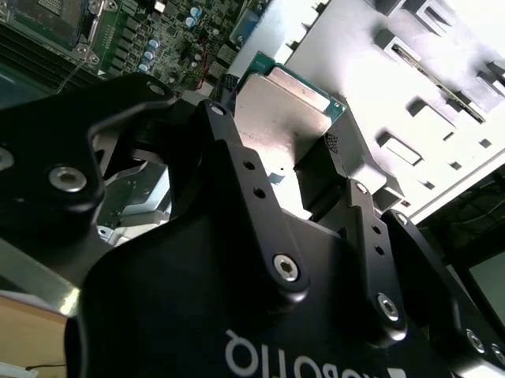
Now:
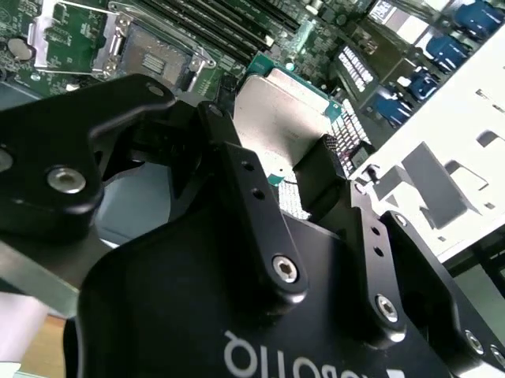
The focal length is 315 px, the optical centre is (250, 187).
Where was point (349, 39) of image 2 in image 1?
out of view
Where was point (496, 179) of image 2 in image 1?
[432, 155]
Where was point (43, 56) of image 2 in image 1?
out of view
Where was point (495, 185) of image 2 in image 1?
[432, 162]
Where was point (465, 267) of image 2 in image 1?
hidden
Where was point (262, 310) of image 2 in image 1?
on the gripper
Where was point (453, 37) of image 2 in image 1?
out of view
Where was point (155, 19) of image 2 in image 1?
out of view
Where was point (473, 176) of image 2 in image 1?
[405, 149]
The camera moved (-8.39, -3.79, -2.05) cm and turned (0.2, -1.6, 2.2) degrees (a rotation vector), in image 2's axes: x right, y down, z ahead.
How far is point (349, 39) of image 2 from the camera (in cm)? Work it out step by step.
In image 1: out of view, so can't triangulate
Estimated depth ~ 22.8 cm
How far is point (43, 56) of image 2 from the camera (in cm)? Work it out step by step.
In image 1: out of view, so can't triangulate
Estimated depth ~ 24.9 cm
